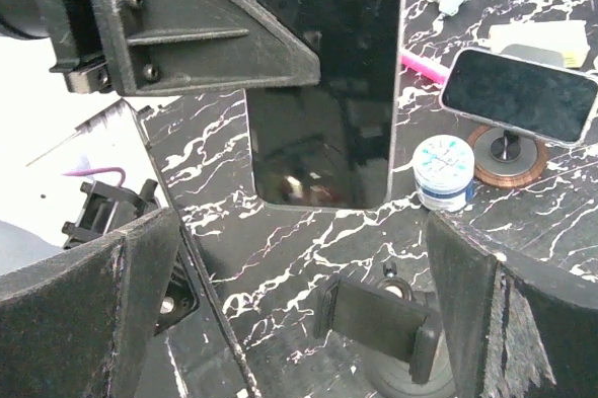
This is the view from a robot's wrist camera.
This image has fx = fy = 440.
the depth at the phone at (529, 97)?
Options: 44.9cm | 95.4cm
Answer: 44.9cm
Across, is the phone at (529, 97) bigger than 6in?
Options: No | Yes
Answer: No
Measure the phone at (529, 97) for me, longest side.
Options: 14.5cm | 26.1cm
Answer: 14.5cm
